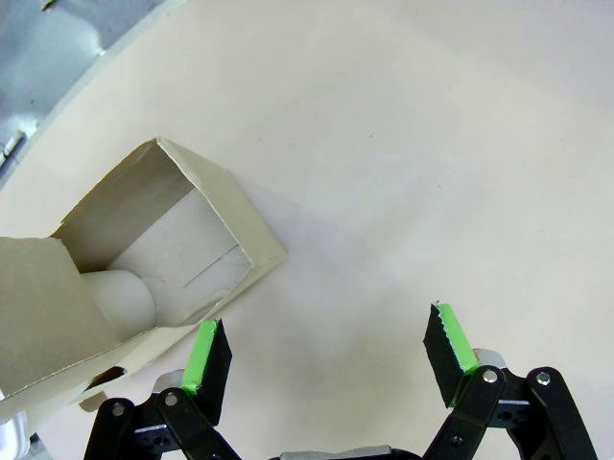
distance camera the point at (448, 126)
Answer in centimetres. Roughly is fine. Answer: about 23 centimeters
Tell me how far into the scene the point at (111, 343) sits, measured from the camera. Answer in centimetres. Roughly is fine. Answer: about 16 centimeters
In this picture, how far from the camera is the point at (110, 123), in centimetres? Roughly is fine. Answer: about 28 centimeters
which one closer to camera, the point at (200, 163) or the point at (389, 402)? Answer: the point at (200, 163)
